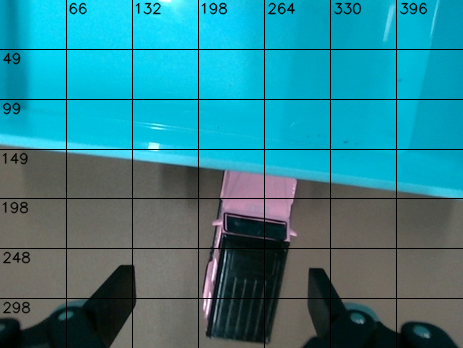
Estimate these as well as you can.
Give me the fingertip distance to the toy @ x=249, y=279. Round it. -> 2cm
